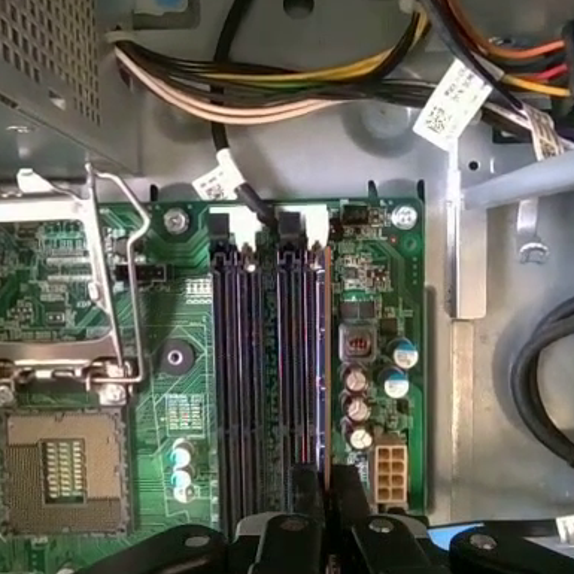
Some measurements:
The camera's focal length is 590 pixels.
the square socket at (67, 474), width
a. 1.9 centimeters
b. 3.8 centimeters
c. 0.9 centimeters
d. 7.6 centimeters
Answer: b. 3.8 centimeters
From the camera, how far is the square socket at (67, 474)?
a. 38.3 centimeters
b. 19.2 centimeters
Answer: b. 19.2 centimeters
